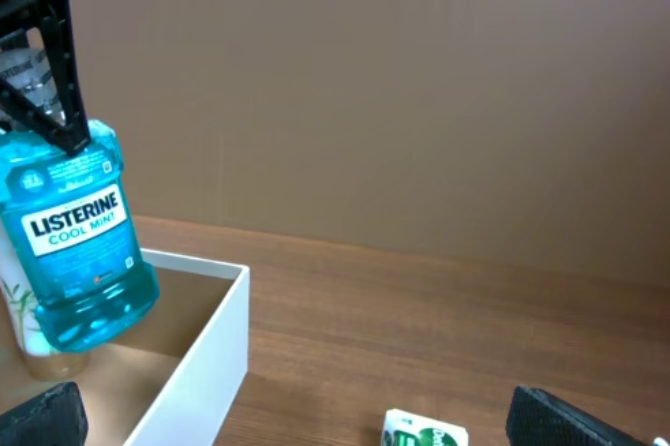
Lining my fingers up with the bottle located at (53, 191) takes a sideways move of 13 cm left.
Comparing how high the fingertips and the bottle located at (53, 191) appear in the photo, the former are lower.
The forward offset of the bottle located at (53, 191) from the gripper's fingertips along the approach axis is 15 cm.
